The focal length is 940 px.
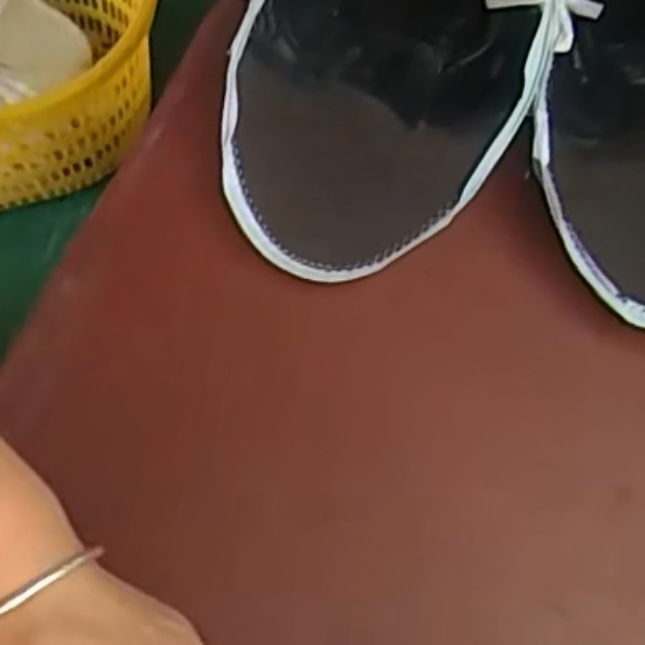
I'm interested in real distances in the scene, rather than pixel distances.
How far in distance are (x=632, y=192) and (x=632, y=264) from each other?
0.049 meters

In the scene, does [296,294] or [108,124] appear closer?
[296,294]

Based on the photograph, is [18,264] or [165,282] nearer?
[165,282]

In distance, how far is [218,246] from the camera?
2.142 feet

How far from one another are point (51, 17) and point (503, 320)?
3.803 ft

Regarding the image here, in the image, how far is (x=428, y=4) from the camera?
2.190 ft

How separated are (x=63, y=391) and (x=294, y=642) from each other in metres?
0.217

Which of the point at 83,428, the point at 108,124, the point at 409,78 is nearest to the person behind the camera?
the point at 83,428

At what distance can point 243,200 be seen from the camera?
65.0cm

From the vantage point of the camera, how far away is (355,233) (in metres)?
0.645

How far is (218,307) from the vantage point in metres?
0.641

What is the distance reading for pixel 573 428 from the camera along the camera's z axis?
1.957 ft

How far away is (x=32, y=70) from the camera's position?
5.153ft

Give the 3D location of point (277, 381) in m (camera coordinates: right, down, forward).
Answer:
(-0.030, 0.040, 0.624)

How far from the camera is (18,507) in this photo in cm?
39.3

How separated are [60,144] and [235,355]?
2.618ft

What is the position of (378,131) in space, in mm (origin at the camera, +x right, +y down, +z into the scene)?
(38, -130, 639)

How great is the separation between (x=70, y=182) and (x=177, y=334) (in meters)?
0.841

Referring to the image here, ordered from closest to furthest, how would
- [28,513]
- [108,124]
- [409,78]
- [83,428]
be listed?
1. [28,513]
2. [83,428]
3. [409,78]
4. [108,124]

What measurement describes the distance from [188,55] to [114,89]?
2.091 ft

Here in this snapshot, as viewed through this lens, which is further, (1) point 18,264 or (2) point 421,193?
(1) point 18,264

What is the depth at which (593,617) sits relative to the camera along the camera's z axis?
0.563m

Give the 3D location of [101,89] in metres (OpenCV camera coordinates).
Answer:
(-0.300, -0.315, 1.288)
